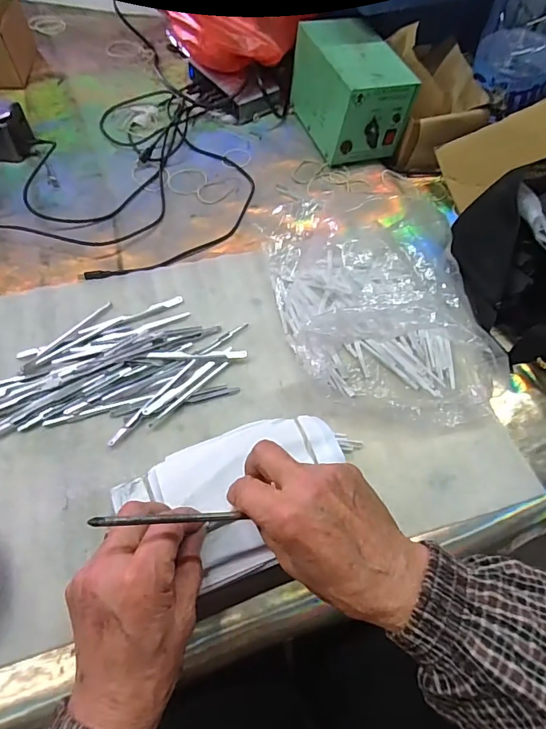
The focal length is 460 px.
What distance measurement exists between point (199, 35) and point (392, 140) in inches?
11.70

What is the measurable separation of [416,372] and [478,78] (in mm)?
440

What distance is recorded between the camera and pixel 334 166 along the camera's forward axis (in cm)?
59.3

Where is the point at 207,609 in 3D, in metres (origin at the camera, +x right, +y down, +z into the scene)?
(-0.047, 0.176, 0.329)

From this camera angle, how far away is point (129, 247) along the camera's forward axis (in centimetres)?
50.7

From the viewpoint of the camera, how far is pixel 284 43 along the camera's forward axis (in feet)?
1.97

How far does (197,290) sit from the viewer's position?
1.549 feet

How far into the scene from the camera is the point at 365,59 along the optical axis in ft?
1.77

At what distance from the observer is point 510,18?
21.08 inches

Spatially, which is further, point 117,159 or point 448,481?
point 117,159

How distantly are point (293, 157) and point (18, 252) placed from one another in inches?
14.10

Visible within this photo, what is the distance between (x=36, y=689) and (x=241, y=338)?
1.009 ft

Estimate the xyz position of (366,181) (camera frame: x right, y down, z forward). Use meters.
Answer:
(0.119, -0.233, 0.581)

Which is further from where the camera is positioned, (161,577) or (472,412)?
(472,412)

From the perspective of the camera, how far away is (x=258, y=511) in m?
0.26

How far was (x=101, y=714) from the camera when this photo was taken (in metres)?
0.23

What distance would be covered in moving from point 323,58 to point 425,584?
56.0 cm

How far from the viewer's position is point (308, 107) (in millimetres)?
610

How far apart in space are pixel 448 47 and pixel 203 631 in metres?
0.77

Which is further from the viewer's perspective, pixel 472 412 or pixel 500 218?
pixel 500 218

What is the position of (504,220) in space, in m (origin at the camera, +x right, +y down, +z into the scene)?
(0.240, -0.149, 0.473)

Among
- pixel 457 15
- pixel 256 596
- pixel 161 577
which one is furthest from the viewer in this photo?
pixel 457 15

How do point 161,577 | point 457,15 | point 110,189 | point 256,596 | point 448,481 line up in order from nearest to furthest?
point 161,577, point 256,596, point 448,481, point 110,189, point 457,15
